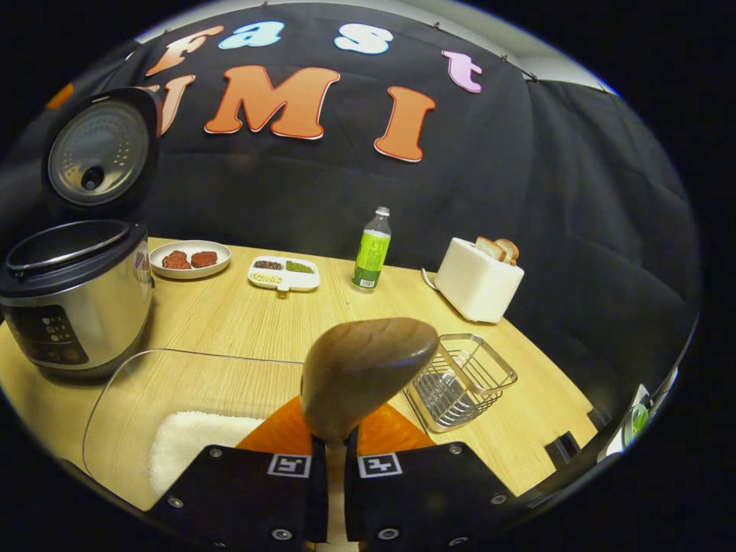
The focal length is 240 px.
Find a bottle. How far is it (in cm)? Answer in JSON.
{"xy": [371, 249], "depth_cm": 51.4}
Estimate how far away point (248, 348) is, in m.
0.314
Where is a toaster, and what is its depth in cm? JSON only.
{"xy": [478, 277], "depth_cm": 47.3}
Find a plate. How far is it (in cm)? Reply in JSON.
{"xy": [191, 260], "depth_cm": 51.3}
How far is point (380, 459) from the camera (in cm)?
6.5
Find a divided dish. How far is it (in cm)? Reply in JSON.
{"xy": [285, 274], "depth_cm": 54.0}
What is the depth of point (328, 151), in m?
0.619
